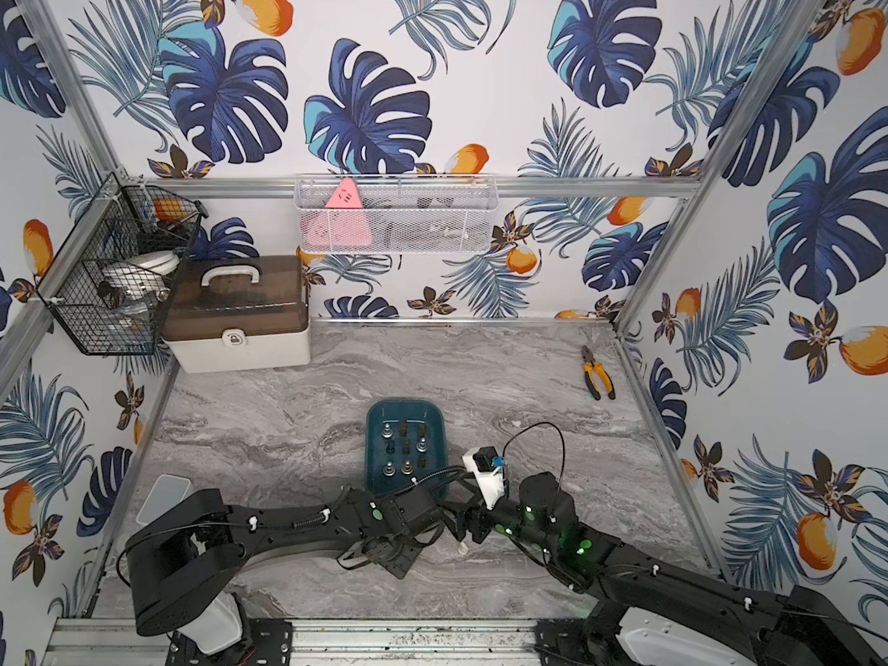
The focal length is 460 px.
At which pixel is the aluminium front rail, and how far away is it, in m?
(476, 649), 0.772 m
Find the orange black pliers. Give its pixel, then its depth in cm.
(592, 369), 113.2 cm
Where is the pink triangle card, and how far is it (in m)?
(344, 213), 0.942 m
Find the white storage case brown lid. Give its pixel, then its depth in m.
(232, 312), 1.041 m
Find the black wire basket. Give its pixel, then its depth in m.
(107, 284), 0.860 m
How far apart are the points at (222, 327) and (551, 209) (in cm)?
77.4
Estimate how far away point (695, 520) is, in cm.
93.0
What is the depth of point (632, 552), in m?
0.594
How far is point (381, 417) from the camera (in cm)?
100.0
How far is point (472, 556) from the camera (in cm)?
86.0
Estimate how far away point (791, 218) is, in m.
0.756
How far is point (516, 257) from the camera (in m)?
1.115
